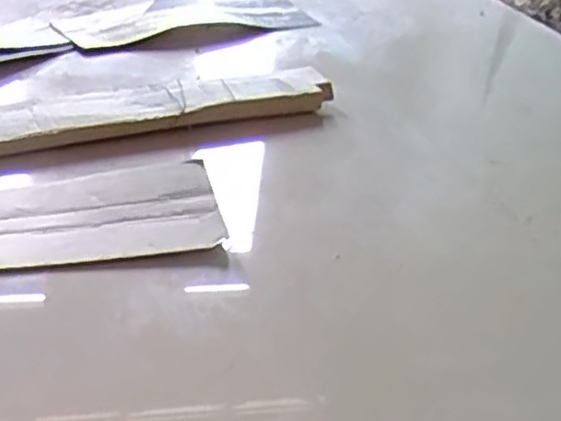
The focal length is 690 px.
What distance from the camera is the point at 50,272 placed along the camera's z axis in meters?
0.717

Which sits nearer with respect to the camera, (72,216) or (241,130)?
(72,216)

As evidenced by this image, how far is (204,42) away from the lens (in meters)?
1.456

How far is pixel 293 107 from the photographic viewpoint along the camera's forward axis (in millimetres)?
1164

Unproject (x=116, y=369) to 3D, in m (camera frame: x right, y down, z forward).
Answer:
(-0.149, 0.145, 0.618)

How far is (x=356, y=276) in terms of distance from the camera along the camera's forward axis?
2.555 ft

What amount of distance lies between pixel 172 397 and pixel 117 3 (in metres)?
1.125

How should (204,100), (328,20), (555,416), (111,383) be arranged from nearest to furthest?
(111,383)
(555,416)
(204,100)
(328,20)

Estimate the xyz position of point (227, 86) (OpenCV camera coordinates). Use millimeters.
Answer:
(-87, -205, 1142)

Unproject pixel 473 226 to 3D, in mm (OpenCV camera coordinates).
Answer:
(259, 21, 959)

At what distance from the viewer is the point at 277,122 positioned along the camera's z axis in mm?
1126

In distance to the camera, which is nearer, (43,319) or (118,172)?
(43,319)

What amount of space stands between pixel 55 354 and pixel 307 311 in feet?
0.825

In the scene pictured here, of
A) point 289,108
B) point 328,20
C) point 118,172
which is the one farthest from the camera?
point 328,20

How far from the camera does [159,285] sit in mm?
731

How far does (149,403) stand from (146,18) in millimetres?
1029

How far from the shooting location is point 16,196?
830mm

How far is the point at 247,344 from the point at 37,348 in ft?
0.653

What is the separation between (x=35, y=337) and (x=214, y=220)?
0.261m

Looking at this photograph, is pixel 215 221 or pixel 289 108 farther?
pixel 289 108

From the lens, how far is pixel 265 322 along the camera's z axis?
70.5cm

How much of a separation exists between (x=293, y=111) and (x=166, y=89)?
0.718 ft

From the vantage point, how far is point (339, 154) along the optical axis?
1.156m
